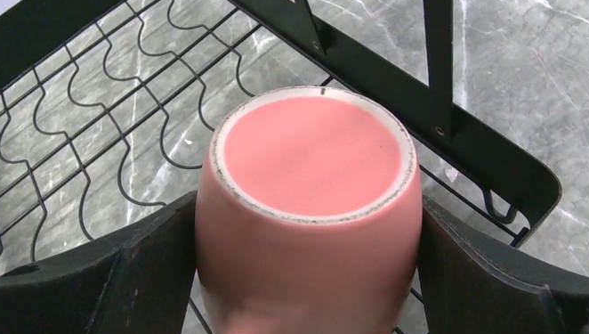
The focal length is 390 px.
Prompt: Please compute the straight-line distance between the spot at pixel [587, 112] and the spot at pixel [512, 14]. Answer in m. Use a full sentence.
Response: In the real scene, the spot at pixel [587, 112] and the spot at pixel [512, 14] are separated by 0.096 m, point to point.

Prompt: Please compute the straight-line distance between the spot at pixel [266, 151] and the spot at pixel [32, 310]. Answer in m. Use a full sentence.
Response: In the real scene, the spot at pixel [266, 151] and the spot at pixel [32, 310] are separated by 0.059 m, point to point.

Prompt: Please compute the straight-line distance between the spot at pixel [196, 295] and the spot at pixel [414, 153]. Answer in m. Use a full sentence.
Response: In the real scene, the spot at pixel [196, 295] and the spot at pixel [414, 153] are separated by 0.185 m, point to point.

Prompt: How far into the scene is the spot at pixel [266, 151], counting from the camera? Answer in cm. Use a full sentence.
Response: The estimated depth of the spot at pixel [266, 151] from the camera is 10.3 cm.

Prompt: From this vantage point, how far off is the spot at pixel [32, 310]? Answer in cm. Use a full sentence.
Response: The spot at pixel [32, 310] is at a depth of 6.1 cm.

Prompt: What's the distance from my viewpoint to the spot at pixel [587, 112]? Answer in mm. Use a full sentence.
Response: The spot at pixel [587, 112] sits 218 mm from the camera.

